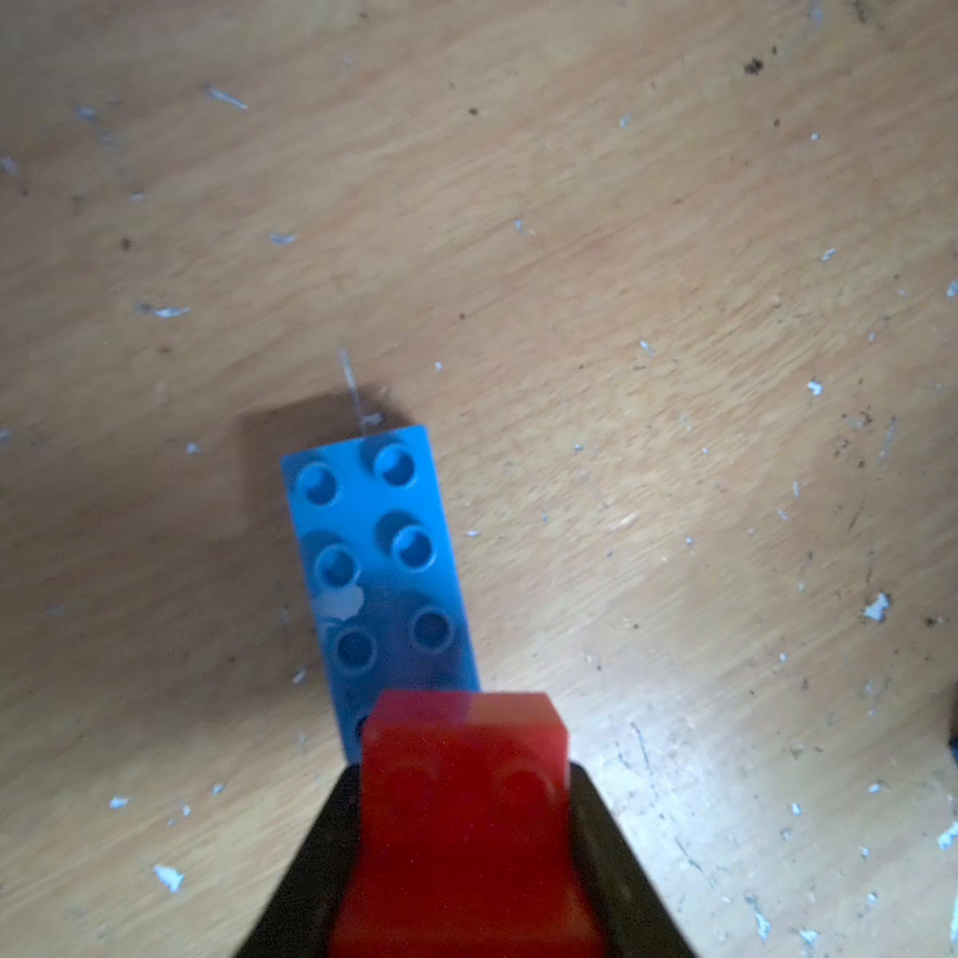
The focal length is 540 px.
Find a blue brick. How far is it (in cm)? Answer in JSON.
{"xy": [362, 487], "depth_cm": 11.2}
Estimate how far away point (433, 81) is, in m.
0.132
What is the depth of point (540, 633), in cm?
13.6
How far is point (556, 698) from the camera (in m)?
0.136
